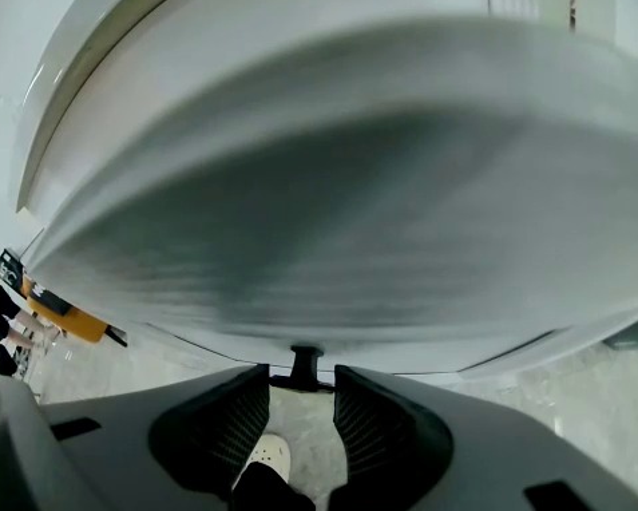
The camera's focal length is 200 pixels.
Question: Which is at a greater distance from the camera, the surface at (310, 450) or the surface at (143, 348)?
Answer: surface at (143, 348)

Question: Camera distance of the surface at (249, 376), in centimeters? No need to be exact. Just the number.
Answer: 8

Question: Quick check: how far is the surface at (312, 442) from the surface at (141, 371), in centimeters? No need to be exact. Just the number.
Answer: 84

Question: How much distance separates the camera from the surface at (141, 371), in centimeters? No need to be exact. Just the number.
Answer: 65

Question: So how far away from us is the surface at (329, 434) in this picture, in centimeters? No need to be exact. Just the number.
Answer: 43

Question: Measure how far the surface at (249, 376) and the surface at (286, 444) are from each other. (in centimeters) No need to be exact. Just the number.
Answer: 59

